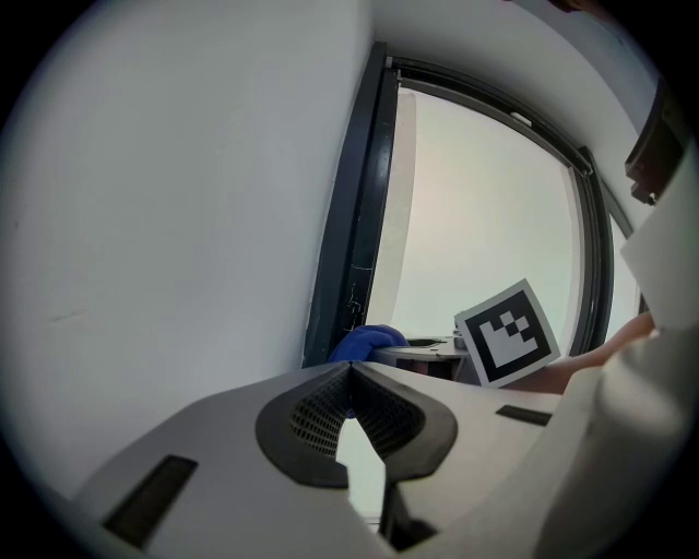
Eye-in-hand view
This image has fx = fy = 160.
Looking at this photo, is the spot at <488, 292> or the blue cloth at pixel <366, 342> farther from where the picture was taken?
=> The spot at <488, 292>
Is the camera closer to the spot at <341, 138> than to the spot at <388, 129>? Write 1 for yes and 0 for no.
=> 1
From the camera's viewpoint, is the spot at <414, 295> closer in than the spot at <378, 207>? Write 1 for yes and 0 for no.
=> 0
